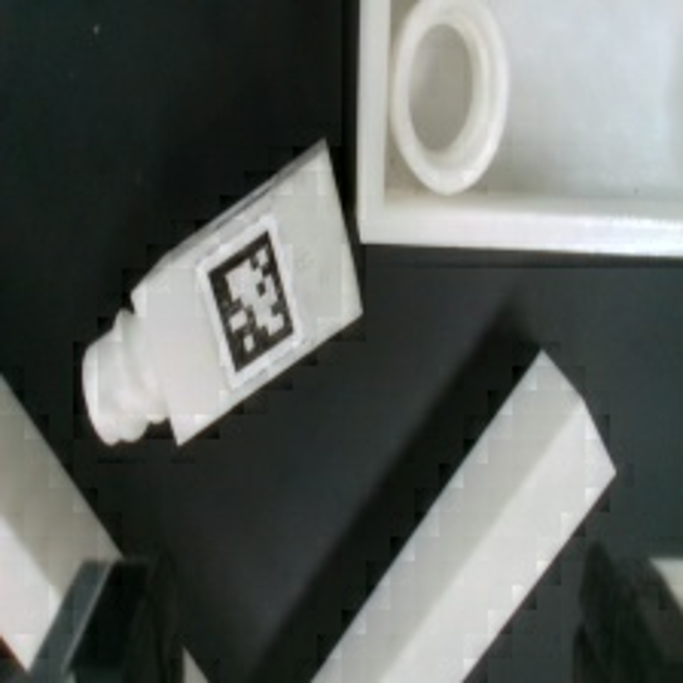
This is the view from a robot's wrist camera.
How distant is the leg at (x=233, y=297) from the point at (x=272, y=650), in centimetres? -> About 9.6 centimetres apart.
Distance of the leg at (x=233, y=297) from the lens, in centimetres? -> Maybe 14.5 centimetres.
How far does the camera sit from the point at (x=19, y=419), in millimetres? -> Its depth is about 167 millimetres.
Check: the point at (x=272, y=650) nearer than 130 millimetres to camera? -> No.
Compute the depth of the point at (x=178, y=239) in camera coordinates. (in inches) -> 6.7 inches, roughly.
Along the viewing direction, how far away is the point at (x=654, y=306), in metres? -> 0.183 metres from the camera.
